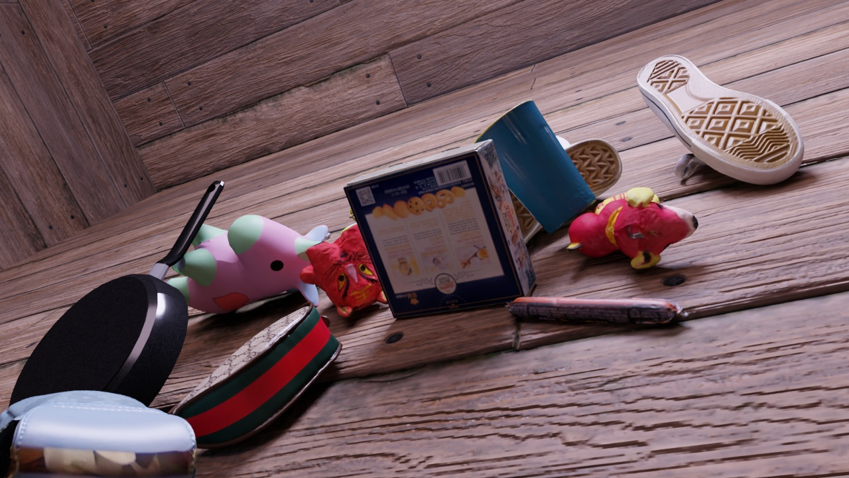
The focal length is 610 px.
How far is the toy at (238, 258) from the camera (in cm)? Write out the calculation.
Edge pixels: (167, 282), (326, 226)
Actual size across the view ~ 21.5 cm
Size in pixels = sqrt((326 - 167)**2 + (282 - 226)**2) = 169 px
Depth = focal length * actual size / size in pixels = 610 * 21.5 / 169 = 77.6 cm
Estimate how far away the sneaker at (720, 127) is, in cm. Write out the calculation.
Edge pixels: (637, 76), (802, 160)
Actual size across the view ~ 20.7 cm
Size in pixels = sqrt((802 - 637)**2 + (160 - 76)**2) = 185 px
Depth = focal length * actual size / size in pixels = 610 * 20.7 / 185 = 68.3 cm
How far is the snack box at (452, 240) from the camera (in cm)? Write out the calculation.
Edge pixels: (416, 159), (464, 308)
Actual size across the view ~ 14.7 cm
Size in pixels = sqrt((464 - 416)**2 + (308 - 159)**2) = 157 px
Depth = focal length * actual size / size in pixels = 610 * 14.7 / 157 = 57.1 cm
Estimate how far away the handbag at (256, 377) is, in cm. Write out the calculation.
Edge pixels: (196, 439), (328, 322)
Actual size across the view ~ 15.9 cm
Size in pixels = sqrt((328 - 196)**2 + (439 - 322)**2) = 176 px
Depth = focal length * actual size / size in pixels = 610 * 15.9 / 176 = 55.1 cm
